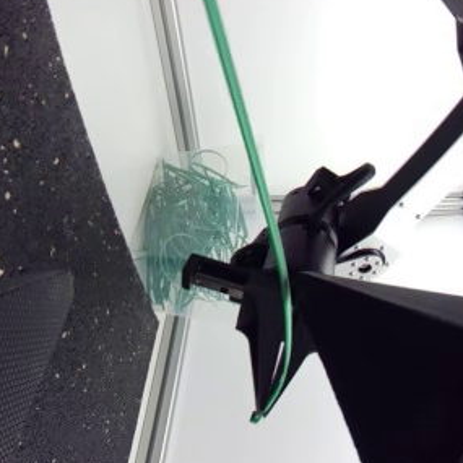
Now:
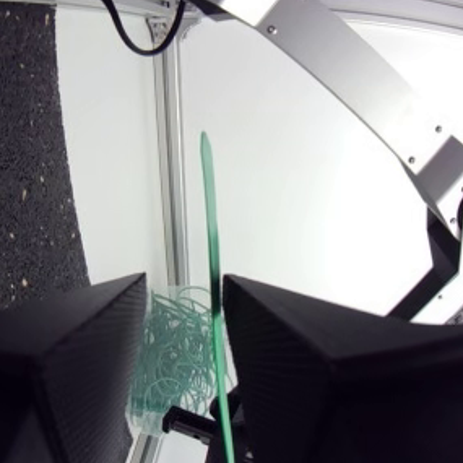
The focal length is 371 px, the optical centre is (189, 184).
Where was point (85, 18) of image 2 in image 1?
out of view
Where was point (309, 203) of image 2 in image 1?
[315, 61]
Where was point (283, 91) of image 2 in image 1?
out of view
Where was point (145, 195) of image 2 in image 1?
[143, 62]
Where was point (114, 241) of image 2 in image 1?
[115, 106]
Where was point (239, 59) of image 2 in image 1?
out of view
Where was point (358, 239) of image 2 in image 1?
[369, 98]
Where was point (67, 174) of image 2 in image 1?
[52, 31]
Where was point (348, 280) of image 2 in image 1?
[362, 141]
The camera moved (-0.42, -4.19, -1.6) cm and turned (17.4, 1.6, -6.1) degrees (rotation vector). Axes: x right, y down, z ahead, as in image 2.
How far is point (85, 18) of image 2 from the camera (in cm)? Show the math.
Same point in image 1: out of view, so can't triangulate
Depth ~ 33.6 cm
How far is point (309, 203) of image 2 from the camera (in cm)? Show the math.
Same point in image 1: (315, 61)
Lens distortion: too large to triangulate
Depth ~ 70.3 cm
